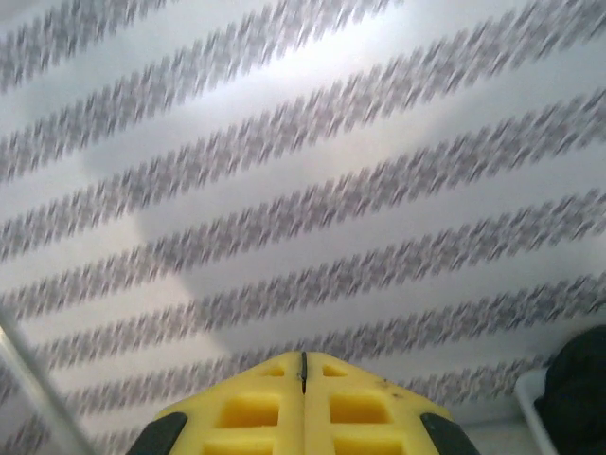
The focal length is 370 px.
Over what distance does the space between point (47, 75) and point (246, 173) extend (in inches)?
14.71

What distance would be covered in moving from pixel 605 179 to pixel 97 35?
0.79 meters

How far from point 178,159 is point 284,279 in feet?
0.90

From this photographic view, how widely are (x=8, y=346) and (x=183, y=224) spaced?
0.52 meters

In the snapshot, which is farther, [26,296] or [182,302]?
[26,296]

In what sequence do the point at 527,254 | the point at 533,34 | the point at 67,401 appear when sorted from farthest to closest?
the point at 67,401
the point at 527,254
the point at 533,34

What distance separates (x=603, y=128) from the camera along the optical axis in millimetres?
501

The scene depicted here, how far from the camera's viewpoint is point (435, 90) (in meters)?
0.53

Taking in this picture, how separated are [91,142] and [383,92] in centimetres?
49.8

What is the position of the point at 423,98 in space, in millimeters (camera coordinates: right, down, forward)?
(173, -191, 531)

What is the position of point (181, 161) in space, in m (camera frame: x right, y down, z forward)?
(-0.205, -0.118, 0.627)

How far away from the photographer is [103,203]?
0.68 m

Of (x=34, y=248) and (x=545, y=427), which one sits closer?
(x=545, y=427)

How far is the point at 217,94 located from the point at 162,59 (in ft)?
0.33

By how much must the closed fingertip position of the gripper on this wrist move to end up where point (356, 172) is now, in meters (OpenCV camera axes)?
(0.083, -0.127, 0.489)

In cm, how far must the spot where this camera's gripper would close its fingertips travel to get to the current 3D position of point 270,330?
63.4

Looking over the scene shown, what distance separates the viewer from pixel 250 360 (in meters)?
0.74

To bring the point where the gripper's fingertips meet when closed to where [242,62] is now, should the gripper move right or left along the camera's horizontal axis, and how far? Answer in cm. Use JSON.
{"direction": "left", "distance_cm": 9.2}

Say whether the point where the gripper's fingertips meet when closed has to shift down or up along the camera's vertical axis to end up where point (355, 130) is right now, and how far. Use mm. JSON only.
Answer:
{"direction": "up", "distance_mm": 188}

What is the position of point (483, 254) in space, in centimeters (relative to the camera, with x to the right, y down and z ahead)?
(28.6, 3.6, 58.8)

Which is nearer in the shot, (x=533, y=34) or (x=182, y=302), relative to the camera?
(x=533, y=34)

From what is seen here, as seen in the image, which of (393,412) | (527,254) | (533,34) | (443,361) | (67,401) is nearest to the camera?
(393,412)

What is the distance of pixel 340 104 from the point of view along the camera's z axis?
1.817ft

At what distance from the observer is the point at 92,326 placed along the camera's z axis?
2.555 feet

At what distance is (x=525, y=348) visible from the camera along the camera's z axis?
62.6 cm

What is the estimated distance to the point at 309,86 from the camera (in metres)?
0.55

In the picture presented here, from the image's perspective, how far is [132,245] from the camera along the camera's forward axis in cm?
69.8
